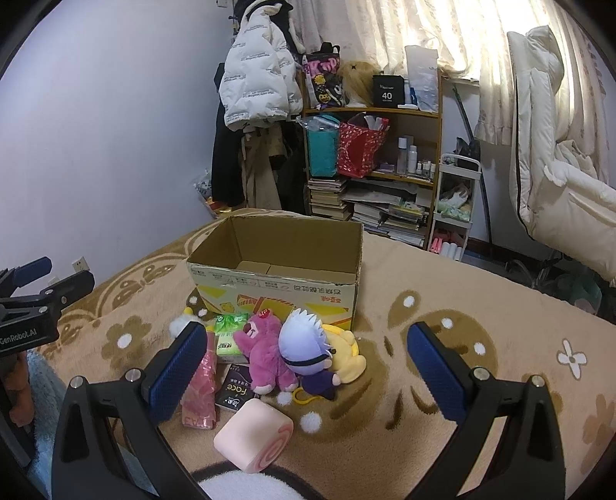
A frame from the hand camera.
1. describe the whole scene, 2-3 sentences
An open cardboard box sits on a beige blanket with brown patterns, with several plush toys and packaged items in front of it. Behind it are a cluttered wooden shelf, hanging coats and a small white cart near a curtained window. Dark gripper jaws with blue pads frame the view, and part of another gripper shows on the left.
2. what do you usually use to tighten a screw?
a screwdriver
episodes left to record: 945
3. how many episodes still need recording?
945 episodes
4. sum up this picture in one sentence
A robot gripper faces an open cardboard box on a patterned beige blanket, with plush toys and a few packages in front of it.
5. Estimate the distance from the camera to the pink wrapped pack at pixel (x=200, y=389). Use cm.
23.7 cm
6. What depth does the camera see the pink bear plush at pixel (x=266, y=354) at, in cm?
26.1 cm
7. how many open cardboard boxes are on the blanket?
one
